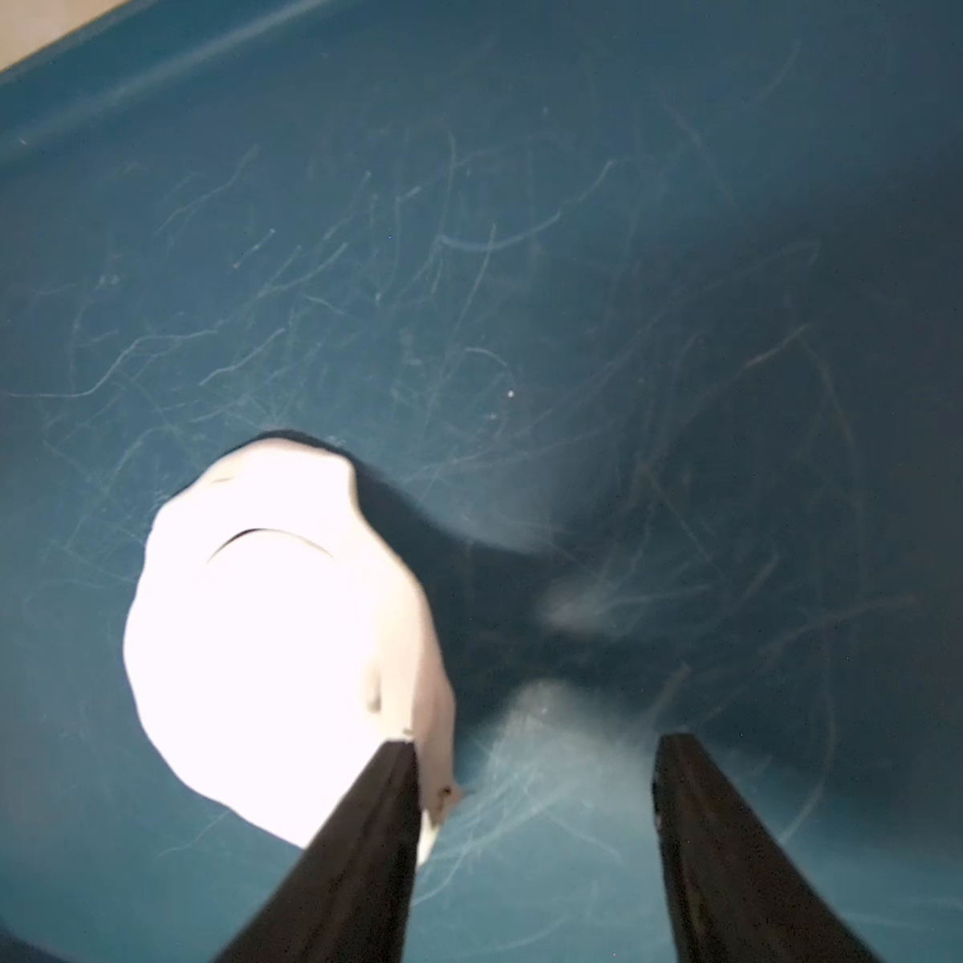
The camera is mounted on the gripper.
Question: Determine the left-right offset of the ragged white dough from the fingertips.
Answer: left by 0.062 metres

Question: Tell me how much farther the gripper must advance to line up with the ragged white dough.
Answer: 0.037 metres

